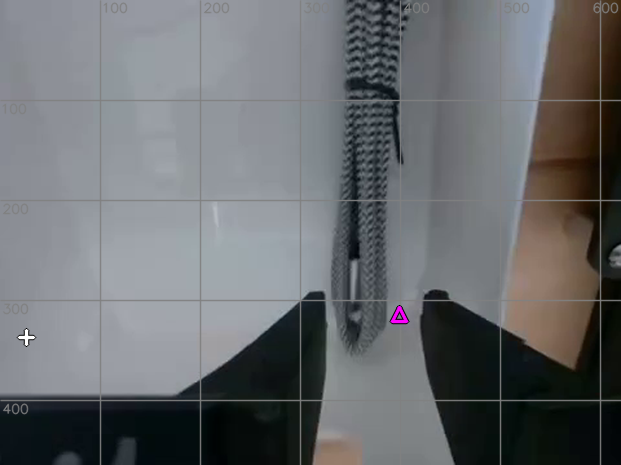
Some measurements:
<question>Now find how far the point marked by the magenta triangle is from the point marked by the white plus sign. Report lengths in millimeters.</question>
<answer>156 millimeters.</answer>
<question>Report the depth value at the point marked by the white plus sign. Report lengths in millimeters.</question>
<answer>181 millimeters.</answer>
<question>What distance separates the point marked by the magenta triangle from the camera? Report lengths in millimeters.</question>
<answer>174 millimeters.</answer>
